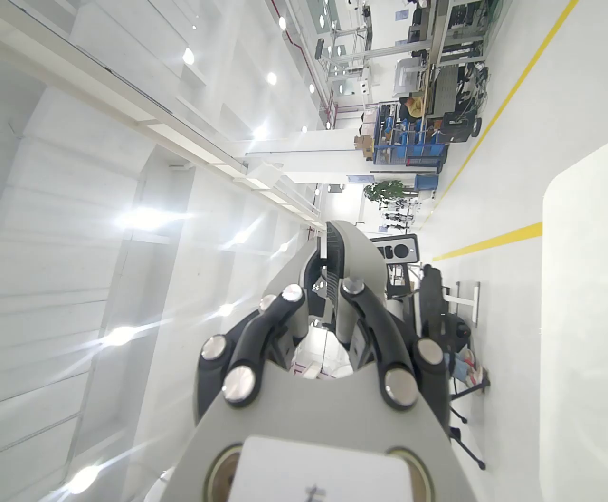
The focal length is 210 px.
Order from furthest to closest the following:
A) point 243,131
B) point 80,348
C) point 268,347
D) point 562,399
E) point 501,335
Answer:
point 243,131 → point 80,348 → point 501,335 → point 562,399 → point 268,347

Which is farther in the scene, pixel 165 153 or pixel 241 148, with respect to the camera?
pixel 241 148

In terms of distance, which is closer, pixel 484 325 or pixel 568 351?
pixel 568 351

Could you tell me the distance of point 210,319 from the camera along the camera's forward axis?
4810 mm

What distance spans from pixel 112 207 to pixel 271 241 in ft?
12.10

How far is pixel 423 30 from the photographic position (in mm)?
3089

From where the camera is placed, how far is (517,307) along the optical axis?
1637 mm

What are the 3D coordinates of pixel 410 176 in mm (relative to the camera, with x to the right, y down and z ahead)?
(2251, -1477, 5361)

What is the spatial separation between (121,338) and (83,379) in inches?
25.71

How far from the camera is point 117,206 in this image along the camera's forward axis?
11.598ft

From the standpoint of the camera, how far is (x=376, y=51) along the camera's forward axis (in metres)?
3.39

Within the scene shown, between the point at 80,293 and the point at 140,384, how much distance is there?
1.92 meters

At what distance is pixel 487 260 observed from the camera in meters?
2.22

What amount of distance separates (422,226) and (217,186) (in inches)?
219.54

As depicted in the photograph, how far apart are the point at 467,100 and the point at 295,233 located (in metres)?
5.87

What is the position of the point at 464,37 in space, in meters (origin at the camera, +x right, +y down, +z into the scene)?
(2.016, -2.780, 2.991)

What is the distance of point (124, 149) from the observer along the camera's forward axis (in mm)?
3560

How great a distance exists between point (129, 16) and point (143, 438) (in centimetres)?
703.5

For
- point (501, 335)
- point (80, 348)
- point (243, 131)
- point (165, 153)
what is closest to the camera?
point (501, 335)

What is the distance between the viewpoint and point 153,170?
13.243 feet

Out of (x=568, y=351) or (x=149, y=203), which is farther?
(x=149, y=203)

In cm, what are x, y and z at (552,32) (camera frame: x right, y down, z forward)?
(174.3, -153.1, 157.7)

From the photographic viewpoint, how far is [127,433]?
143.32 inches
